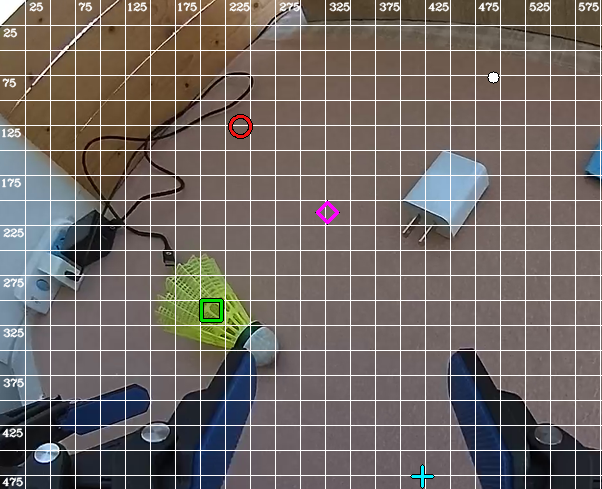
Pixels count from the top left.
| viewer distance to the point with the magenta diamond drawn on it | 288 mm |
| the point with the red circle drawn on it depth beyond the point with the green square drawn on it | 169 mm |
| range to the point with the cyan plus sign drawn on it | 169 mm |
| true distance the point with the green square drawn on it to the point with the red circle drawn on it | 238 mm |
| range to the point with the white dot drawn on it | 282 mm |
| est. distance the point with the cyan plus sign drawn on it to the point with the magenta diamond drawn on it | 189 mm |
